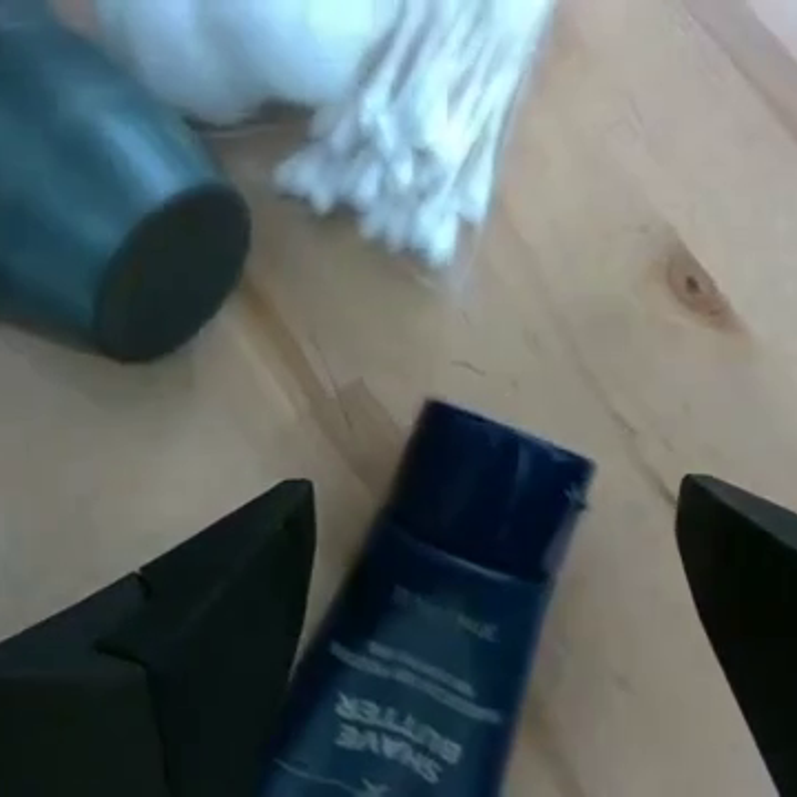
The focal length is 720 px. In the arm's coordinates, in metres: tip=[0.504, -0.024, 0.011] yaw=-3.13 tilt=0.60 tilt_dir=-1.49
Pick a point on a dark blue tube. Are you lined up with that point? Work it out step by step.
Dark blue tube: at (415, 667)
Where the gripper would land if lowered straight down: (512, 518)
Error right in the picture: about -0.014 m
Error up in the picture: about -0.022 m
Picture right, in the arm's axes = (cos(yaw), sin(yaw)) = (cos(-3.13), sin(-3.13)) = (-1.000, -0.012)
Picture up, in the arm's axes = (-sin(yaw), cos(yaw)) = (0.012, -1.000)
Move = error right * picture right + error up * picture up = -0.014 * (-1.000, -0.012) + (-0.022) * (0.012, -1.000) = (0.014, 0.022) m
Goal = tip + move = (0.504, -0.024) + (0.014, 0.022) = (0.518, -0.002) m
Length of the move = sqrt(0.014^2 + 0.022^2) = 0.026 m
Lined up (within 0.02 m)? 0.026 >= 0.02, so no
